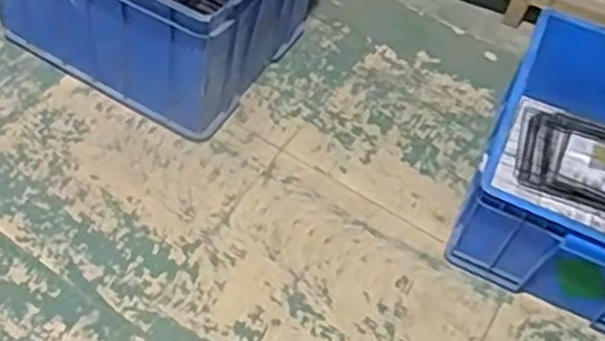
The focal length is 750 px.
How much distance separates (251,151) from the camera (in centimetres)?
155.7

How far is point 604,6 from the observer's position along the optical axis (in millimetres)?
1910

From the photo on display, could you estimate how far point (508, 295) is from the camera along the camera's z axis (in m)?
1.459

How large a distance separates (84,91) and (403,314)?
0.802m

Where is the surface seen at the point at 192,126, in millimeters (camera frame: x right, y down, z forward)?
(-228, -90, 1540)

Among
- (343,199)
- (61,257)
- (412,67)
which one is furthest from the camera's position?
(412,67)

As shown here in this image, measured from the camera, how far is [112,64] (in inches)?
60.92

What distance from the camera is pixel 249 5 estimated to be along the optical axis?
138.7cm

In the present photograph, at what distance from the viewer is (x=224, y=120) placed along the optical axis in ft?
5.208

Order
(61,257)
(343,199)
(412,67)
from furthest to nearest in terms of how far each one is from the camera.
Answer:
(412,67)
(343,199)
(61,257)

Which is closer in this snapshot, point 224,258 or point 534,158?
point 224,258

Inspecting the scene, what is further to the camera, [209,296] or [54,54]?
[54,54]

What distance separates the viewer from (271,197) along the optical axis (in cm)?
150.0

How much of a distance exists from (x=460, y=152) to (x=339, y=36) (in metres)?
0.402

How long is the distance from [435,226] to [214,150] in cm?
45.4

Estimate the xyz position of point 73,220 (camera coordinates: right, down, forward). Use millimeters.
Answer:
(-435, 97, 1395)

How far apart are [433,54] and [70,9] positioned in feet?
2.796

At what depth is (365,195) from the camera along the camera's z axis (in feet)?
5.051

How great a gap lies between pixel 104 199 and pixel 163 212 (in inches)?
4.75

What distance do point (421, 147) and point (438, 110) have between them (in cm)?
11.7

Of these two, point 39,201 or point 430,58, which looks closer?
point 39,201

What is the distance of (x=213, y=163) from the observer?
1.526 m

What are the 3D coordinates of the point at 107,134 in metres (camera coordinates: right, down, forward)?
(-0.405, -0.073, 1.529)
